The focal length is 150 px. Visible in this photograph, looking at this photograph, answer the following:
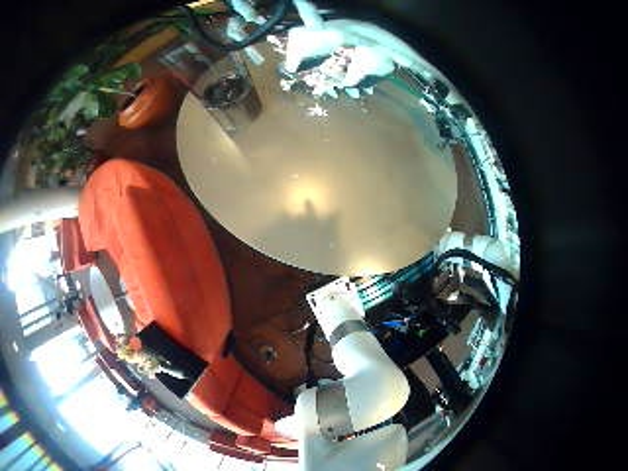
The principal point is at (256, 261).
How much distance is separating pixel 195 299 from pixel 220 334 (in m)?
0.36

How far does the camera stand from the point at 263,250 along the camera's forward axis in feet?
1.06

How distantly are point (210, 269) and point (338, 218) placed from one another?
0.82 meters

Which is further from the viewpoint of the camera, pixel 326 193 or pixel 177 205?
pixel 177 205

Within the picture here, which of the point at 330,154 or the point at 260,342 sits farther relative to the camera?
the point at 260,342

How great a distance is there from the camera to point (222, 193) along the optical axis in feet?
1.04

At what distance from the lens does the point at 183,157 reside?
1.034 ft

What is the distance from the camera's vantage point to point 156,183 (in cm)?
75.1

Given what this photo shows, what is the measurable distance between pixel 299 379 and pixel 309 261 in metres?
1.62

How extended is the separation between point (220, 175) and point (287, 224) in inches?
7.59

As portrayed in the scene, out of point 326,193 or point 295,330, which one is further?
point 295,330

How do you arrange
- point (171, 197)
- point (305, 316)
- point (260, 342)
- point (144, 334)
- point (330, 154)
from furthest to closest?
1. point (260, 342)
2. point (305, 316)
3. point (171, 197)
4. point (144, 334)
5. point (330, 154)

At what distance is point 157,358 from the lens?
52.4 cm

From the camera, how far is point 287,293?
1066 mm

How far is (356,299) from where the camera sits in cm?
34.9

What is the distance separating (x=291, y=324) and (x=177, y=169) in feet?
5.52

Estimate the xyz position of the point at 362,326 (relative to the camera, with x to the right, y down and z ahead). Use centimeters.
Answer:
(20.1, 12.4, 22.5)

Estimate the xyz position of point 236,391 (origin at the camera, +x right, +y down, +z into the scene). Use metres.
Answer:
(-0.184, 1.253, 1.107)

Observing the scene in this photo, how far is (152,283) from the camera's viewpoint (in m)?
0.60

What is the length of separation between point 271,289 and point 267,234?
82.4 cm

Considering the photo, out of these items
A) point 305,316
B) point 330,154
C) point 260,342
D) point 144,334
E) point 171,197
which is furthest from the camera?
point 260,342

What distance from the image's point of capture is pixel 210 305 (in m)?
0.85

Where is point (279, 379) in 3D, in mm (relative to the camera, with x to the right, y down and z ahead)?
(260, 1285, 1307)
